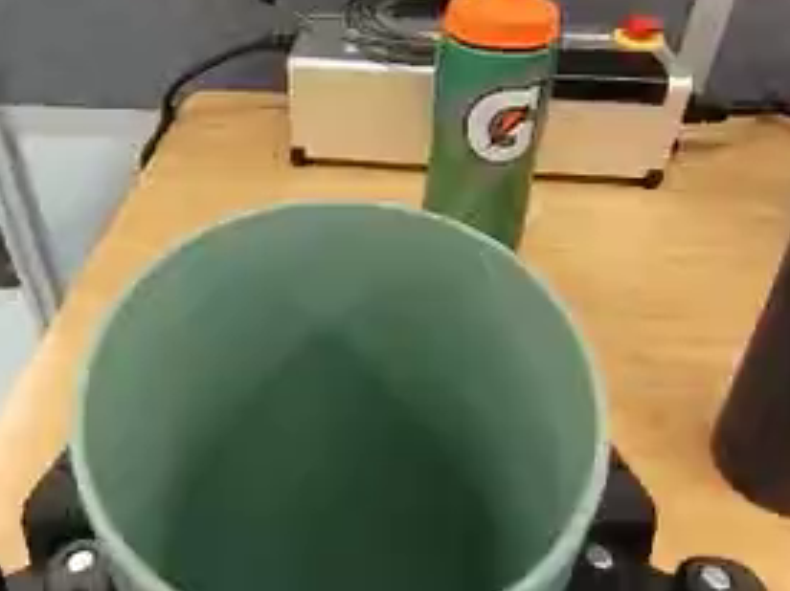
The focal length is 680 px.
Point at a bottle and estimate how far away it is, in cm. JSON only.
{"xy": [501, 30], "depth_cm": 40.2}
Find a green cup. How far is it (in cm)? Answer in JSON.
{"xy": [340, 417], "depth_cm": 15.2}
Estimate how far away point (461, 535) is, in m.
0.157
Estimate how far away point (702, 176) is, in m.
0.654
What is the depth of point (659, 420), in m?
0.421
